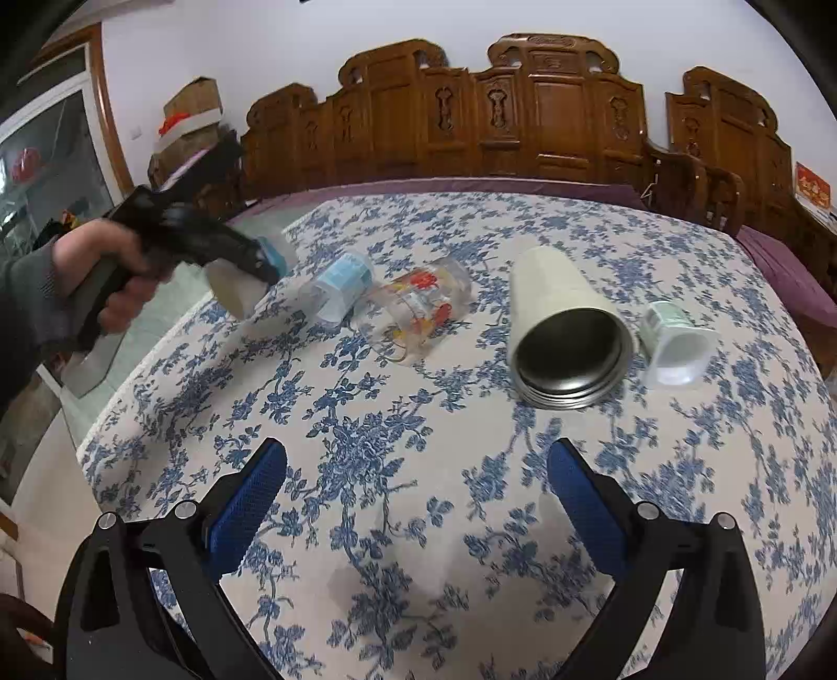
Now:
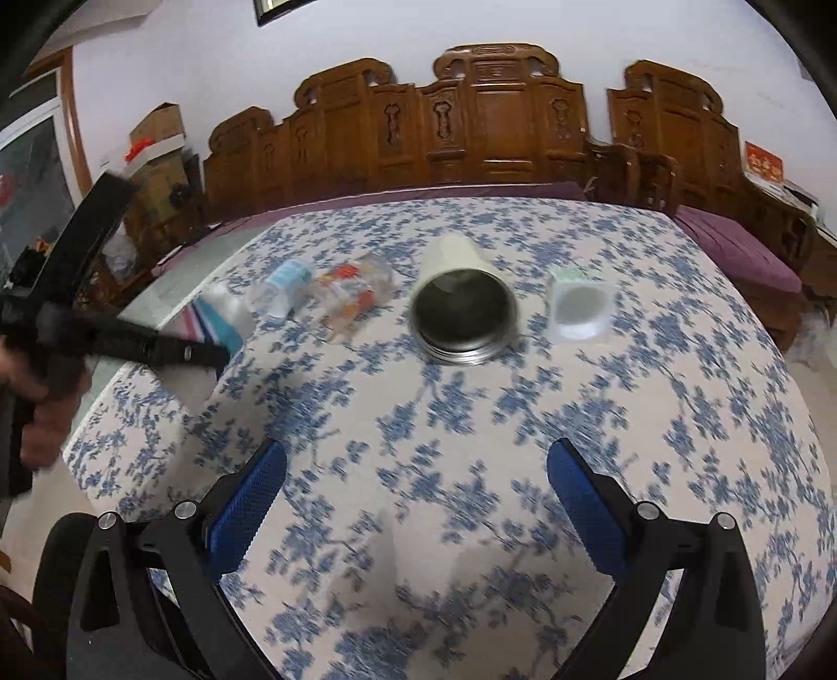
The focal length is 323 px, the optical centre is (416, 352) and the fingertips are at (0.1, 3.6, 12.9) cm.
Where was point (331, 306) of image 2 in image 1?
[401, 318]
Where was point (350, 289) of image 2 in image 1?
[426, 300]
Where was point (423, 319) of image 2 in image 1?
[522, 353]
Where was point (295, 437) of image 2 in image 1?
[360, 485]
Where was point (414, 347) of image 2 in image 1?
[501, 380]
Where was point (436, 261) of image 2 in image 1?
[539, 286]
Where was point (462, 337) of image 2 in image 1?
[560, 376]
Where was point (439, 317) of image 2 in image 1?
[541, 353]
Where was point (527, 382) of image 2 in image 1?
[625, 435]
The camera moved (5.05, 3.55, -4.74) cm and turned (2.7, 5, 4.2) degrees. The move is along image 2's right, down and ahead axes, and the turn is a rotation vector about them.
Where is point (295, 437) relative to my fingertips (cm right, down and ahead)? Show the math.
Same point in image 1: (360, 485)
Lens distortion: small
With the camera's turn undone = (360, 485) rotated by (-2.7, -5, -4.2) degrees = (340, 511)
Shift in y = 511 - 437 = 74 px
Pixels from centre = 511 - 352 = 159 px
Depth = (focal length × move down - pixels from centre × move ahead) / shift = (323 × 3.55 - 159 × (-4.74)) / 74 = (1146.65 - (-753.66)) / 74 = 1900.31 / 74 = 25.7 cm
Right of the camera ≈ -10.4 cm
Down from the camera ≈ 7.2 cm
From the fingertips = (right, down, depth) - fingertips = (-10.4, 7.2, 25.7) - (0.1, 3.6, 12.9) = (-10.5, 3.6, 12.8) cm
If I closed now, would that point be between the fingertips? no
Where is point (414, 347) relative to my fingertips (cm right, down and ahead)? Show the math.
Same point in image 1: (501, 380)
Lens distortion: small
With the camera's turn undone = (501, 380) rotated by (-2.7, -5, -4.2) degrees = (474, 390)
Shift in x = 474 - 414 = 60 px
Pixels from centre = 474 - 416 = 58 px
Depth = (focal length × move right - pixels from centre × move ahead) / shift = (323 × 5.05 - 58 × (-4.74)) / 60 = (1631.15 - (-274.92)) / 60 = 1906.07 / 60 = 31.8 cm
Right of the camera = (x - centre x) × depth / focal length = (414 - 416) × 31.8 / 323 = -0.2 cm
Down from the camera = (y - centre y) × depth / focal length = (347 - 352) × 31.8 / 323 = -0.5 cm
From the fingertips = (right, down, depth) - fingertips = (-0.2, -0.5, 31.8) - (0.1, 3.6, 12.9) = (-0.3, -4.1, 18.9) cm
If I closed now, would that point be between the fingertips? no
